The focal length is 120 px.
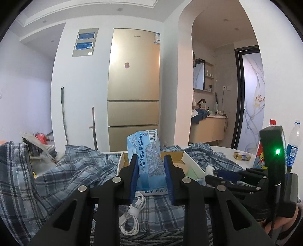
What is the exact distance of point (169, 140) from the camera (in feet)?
5.163

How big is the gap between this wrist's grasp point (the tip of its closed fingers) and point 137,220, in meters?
0.150

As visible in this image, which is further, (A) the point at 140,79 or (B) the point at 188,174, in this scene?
(A) the point at 140,79

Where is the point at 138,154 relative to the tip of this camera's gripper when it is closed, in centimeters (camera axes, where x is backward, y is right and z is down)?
(1.2, -1.3, -0.7)

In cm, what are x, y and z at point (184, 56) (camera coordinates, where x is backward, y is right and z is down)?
(-124.7, 42.9, -91.3)

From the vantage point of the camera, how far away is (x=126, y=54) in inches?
38.27

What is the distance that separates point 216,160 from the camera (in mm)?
381

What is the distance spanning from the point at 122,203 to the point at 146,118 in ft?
3.727

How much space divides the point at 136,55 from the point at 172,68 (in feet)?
1.885

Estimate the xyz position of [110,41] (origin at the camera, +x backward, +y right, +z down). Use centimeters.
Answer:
(-128.5, -59.5, -126.4)

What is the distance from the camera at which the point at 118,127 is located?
3.670ft

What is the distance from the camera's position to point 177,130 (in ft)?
4.708

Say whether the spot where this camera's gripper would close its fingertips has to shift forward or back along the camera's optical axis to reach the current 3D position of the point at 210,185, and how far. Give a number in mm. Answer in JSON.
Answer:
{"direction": "forward", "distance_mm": 45}

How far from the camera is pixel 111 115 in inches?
42.19

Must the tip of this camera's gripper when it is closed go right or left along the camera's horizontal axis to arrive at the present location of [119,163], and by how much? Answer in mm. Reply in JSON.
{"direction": "left", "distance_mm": 95}

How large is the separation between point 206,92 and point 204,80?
0.729 feet

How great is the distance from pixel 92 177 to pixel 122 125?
879mm

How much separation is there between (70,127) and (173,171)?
1.758m

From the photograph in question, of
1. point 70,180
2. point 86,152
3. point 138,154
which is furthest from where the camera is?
point 86,152

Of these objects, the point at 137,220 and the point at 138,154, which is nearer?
the point at 138,154

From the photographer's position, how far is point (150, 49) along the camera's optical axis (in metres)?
1.031

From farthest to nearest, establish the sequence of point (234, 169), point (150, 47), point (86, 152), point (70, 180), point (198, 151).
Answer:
point (150, 47) > point (198, 151) > point (86, 152) > point (234, 169) > point (70, 180)

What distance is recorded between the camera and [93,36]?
1161 mm

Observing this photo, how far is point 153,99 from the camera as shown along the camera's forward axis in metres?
1.171

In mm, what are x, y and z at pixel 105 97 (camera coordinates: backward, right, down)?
(-1471, -636, -413)

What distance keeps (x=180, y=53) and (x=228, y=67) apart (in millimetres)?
1234

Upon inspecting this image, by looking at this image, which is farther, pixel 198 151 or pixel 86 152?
pixel 198 151
